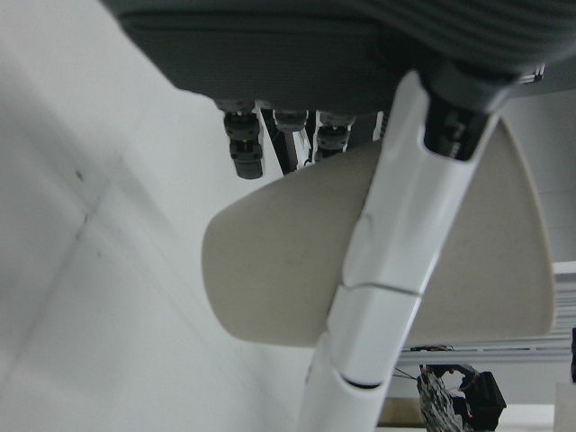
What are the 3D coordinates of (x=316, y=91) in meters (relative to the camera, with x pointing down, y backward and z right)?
(-0.028, -0.096, 0.006)

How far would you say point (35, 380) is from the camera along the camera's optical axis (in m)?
0.230

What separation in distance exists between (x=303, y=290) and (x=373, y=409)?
3.6cm

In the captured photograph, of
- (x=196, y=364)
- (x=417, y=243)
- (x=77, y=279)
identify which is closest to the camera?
(x=417, y=243)

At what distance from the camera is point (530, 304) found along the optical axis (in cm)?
10.3

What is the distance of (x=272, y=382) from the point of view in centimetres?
60.8

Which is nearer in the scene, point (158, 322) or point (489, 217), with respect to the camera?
point (489, 217)

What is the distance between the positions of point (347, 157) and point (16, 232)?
19.7 cm

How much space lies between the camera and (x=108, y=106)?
12.23 inches

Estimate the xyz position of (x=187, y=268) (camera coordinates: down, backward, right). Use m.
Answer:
(0.053, -0.404, -0.099)

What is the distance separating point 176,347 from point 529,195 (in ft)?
1.123

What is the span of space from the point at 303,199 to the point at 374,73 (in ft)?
0.142

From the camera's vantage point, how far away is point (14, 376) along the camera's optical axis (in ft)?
0.715

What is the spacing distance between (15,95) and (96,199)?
0.082 meters

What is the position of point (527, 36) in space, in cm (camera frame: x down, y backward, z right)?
(-2.6, -6.2, 3.5)

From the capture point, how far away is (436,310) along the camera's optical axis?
0.109 metres

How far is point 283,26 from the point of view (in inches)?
3.07

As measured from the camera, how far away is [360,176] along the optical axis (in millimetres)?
116

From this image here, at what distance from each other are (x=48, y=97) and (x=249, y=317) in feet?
0.696

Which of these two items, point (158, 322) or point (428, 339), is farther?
point (158, 322)

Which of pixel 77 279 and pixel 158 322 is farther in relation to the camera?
pixel 158 322

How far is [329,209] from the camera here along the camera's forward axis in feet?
0.379

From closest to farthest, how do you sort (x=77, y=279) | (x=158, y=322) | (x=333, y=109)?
(x=333, y=109) < (x=77, y=279) < (x=158, y=322)
